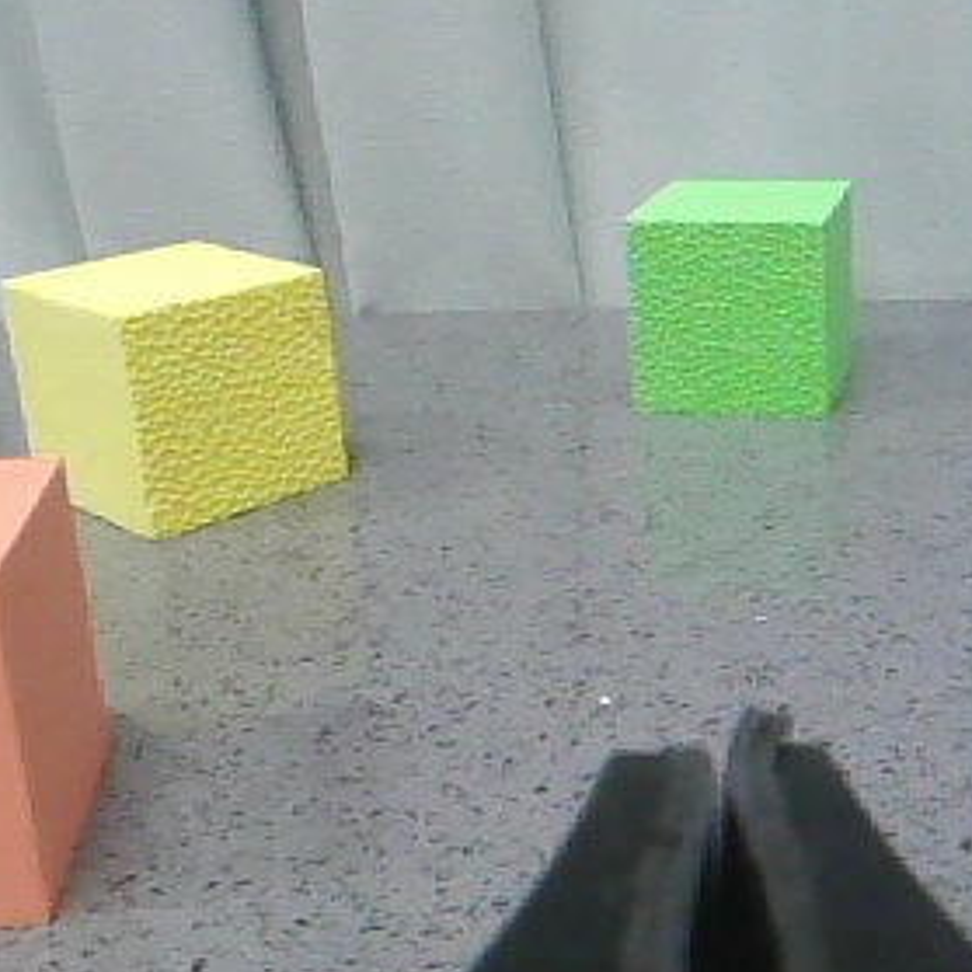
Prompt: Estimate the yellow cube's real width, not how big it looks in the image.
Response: about 85 millimeters

